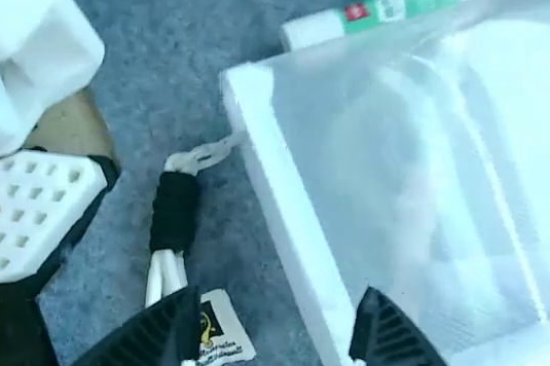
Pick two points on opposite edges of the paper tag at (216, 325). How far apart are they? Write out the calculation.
Real size: about 2.7 cm
Edge pixels: (207, 293), (227, 362)
Size in pixels = sqrt((227 - 207)^2 + (362 - 293)^2) = 72 px
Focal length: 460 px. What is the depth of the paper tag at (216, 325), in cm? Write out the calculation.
Depth = focal length * real size / size in pixels = 460 * 2.7 / 72 = 17.2 cm
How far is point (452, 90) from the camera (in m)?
0.17
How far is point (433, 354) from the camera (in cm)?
9.6
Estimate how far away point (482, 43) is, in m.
0.18
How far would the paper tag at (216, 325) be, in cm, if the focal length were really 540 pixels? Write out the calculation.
Depth = focal length * real size / size in pixels = 540 * 2.7 / 72 = 20.2 cm
